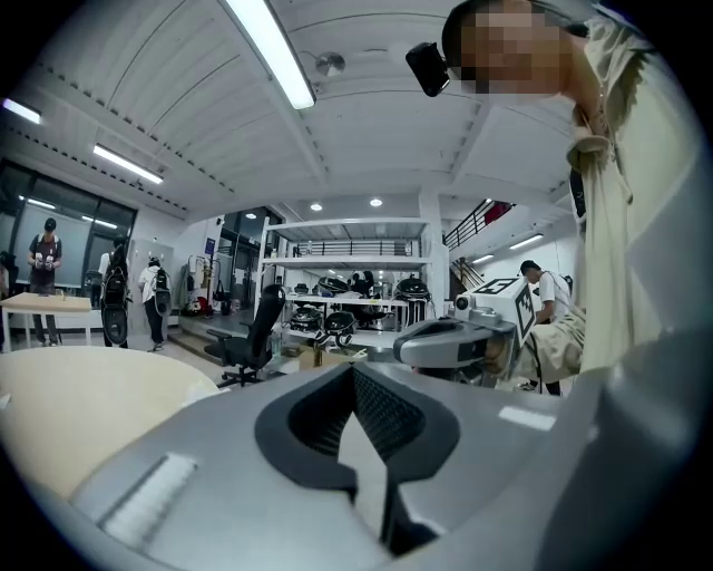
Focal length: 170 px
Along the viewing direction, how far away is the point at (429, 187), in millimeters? 2072 mm.
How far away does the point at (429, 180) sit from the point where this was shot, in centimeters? 211 cm.
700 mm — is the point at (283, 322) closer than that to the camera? No.
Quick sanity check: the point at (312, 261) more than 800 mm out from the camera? Yes.
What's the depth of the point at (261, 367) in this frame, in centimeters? 132 cm.
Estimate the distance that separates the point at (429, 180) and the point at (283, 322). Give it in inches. 108 in.
